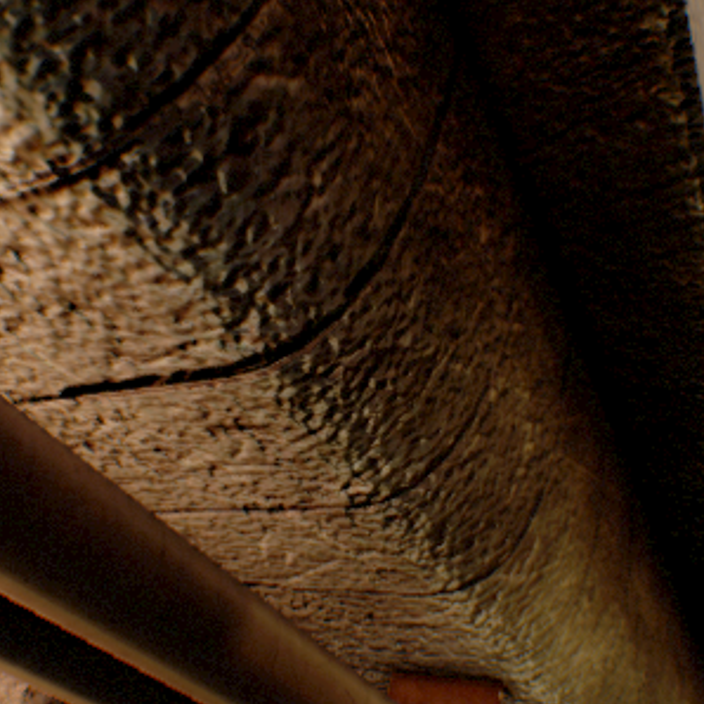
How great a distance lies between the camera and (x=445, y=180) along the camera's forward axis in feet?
4.34

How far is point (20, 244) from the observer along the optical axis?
1016 millimetres

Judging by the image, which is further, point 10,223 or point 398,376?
point 398,376

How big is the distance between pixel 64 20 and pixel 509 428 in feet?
3.57

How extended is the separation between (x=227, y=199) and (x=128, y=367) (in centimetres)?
38

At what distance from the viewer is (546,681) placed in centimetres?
202

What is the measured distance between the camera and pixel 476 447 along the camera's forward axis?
1.44 meters

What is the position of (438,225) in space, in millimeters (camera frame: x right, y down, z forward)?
(146, -211, 1290)

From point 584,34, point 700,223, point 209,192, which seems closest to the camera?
point 209,192

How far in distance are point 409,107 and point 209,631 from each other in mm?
887

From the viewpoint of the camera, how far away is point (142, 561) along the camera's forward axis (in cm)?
106

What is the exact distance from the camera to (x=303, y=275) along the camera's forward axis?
3.48 feet

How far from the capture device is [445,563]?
1554 millimetres

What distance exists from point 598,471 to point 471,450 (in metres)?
0.80

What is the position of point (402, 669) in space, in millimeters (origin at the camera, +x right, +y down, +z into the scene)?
(150, 934, 2169)

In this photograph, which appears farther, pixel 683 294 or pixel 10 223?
pixel 683 294

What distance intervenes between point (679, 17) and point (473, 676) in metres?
1.67

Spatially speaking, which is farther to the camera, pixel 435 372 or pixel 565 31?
pixel 565 31

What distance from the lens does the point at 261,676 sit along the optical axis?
127 cm

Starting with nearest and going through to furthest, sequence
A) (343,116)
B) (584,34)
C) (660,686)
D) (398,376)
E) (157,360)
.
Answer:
(343,116), (157,360), (398,376), (584,34), (660,686)

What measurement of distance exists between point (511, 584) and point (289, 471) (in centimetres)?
66

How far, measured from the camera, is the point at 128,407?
4.27 ft

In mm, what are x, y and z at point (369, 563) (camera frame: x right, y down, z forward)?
(39, 456, 1600)
